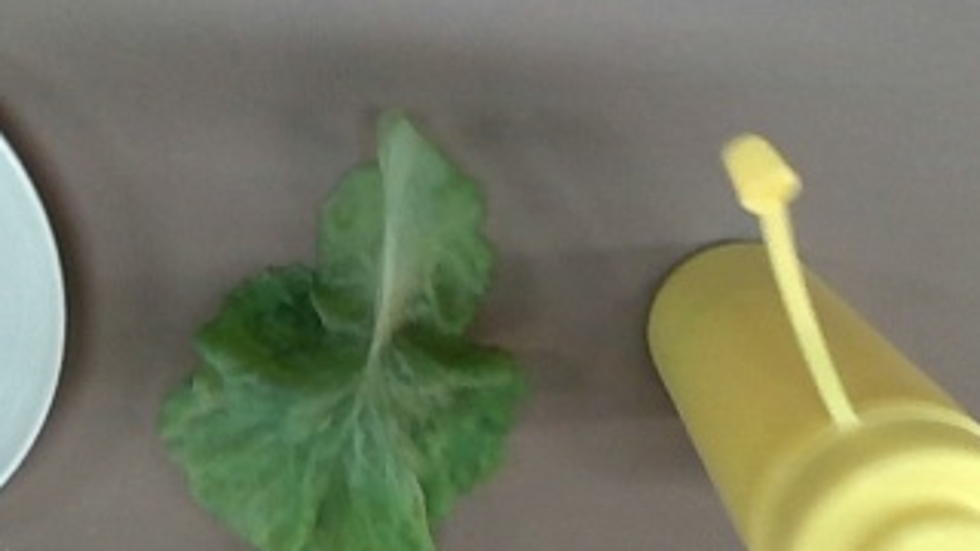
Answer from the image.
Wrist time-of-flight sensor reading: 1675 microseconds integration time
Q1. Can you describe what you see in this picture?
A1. A green lettuce leaf lies on a grey-brown surface between the edge of a pale round object on the left and a yellow squeeze bottle with an attached cap on the right.

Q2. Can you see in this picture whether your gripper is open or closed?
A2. No, the gripper isn't visible.

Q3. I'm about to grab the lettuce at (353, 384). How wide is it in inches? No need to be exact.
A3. 6 inches

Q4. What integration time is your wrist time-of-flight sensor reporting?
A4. 1675 microseconds

